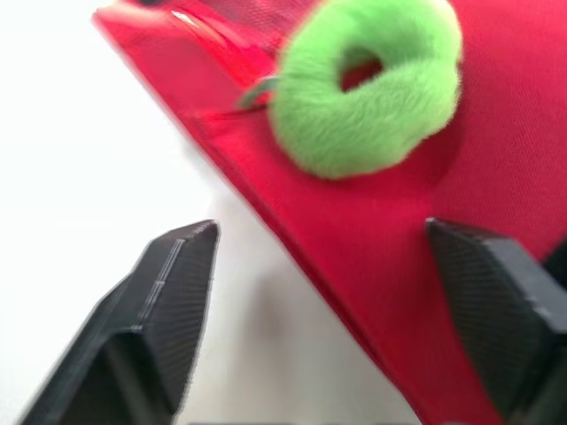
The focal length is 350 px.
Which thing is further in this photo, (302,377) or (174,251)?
(302,377)

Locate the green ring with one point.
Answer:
(372, 84)

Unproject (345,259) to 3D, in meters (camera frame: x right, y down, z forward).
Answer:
(0.018, 0.013, 0.100)

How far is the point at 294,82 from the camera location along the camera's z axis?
0.337 feet

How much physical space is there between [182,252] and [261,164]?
0.050m

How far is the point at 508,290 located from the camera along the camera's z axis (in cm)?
6.3

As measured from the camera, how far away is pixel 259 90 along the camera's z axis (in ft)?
0.383

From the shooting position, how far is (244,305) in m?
0.115

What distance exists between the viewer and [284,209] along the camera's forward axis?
0.354 feet

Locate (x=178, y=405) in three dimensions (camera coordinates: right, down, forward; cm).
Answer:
(-2.1, 3.8, 6.8)

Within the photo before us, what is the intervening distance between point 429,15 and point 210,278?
96mm

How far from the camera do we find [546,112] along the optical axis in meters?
0.098

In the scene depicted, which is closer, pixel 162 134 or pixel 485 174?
pixel 485 174

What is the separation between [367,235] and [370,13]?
0.066 m

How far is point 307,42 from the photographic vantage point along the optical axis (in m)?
0.104

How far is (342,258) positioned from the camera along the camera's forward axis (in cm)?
10.0

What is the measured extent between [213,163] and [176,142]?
2.4cm

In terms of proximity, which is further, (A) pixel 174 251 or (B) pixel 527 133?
(B) pixel 527 133
